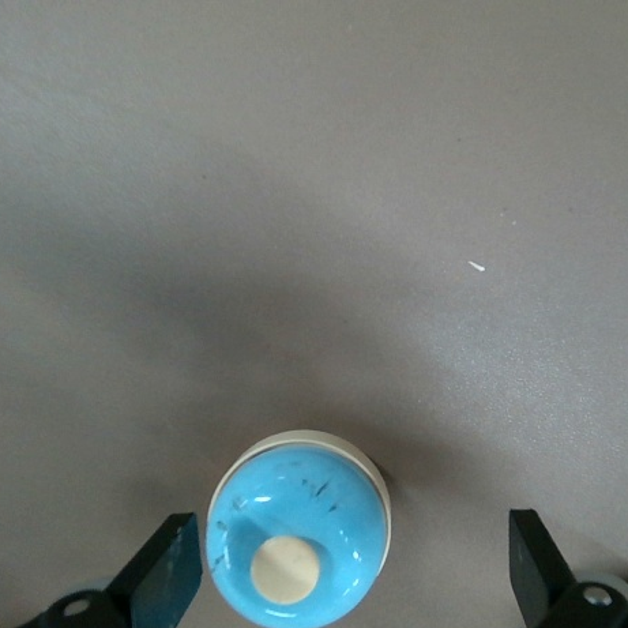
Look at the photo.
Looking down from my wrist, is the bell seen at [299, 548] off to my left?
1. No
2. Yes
2

